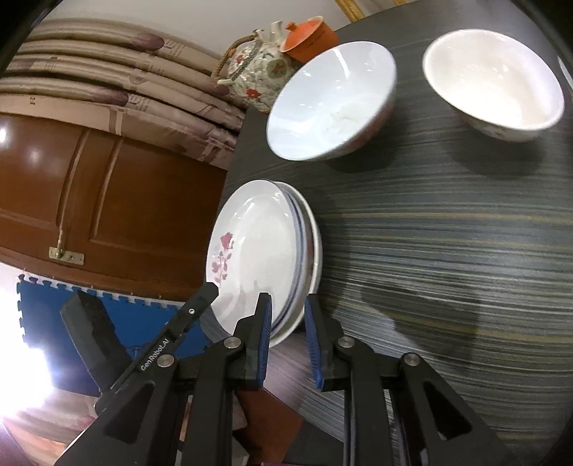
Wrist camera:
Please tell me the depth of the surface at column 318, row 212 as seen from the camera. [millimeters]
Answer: Approximately 215 mm.
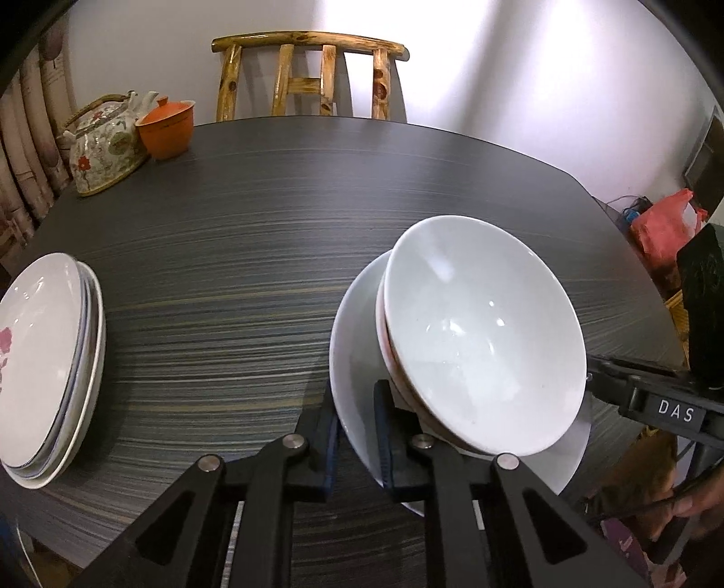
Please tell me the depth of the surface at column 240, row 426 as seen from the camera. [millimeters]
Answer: Approximately 134 mm.
